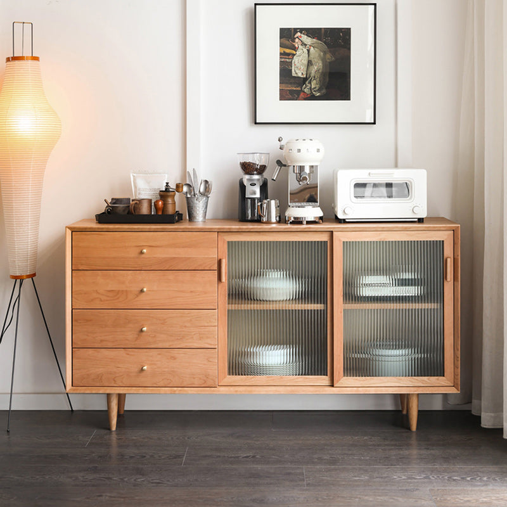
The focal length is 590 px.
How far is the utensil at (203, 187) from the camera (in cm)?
276.0
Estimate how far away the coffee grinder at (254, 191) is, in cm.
271.7
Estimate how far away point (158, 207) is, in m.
2.643
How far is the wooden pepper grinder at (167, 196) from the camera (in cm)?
267.0
